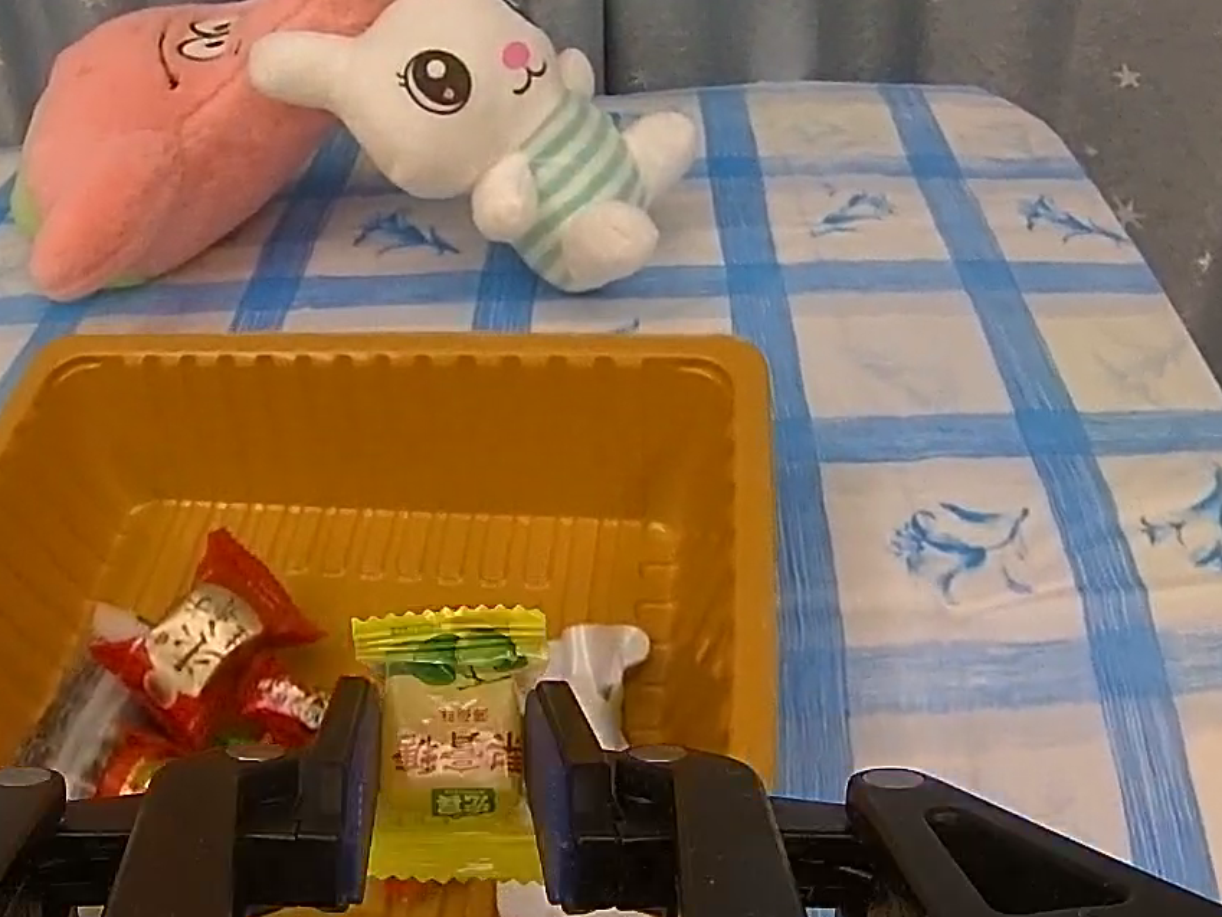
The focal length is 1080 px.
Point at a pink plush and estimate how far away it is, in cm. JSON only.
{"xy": [153, 151], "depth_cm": 47.2}
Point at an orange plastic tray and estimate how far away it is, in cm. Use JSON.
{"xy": [569, 475], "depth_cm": 37.3}
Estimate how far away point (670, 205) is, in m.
0.54
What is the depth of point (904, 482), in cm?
37.8
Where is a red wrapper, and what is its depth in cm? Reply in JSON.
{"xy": [184, 664], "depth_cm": 31.5}
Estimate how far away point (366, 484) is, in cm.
39.4
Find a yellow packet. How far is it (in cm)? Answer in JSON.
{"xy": [449, 671], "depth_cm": 14.7}
